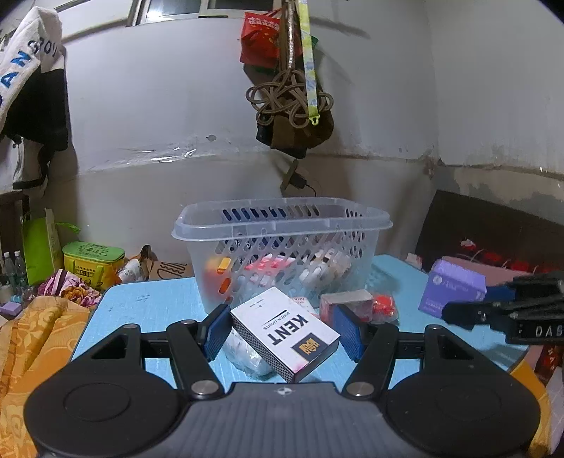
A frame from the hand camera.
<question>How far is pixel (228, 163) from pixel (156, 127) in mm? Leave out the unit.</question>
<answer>346</answer>
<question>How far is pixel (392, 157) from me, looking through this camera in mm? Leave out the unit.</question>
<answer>1173</answer>
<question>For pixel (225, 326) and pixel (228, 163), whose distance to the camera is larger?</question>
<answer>pixel (228, 163)</answer>
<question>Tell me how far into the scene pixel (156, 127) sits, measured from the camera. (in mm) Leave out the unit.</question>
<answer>897</answer>
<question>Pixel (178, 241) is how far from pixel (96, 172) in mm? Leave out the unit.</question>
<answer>490</answer>
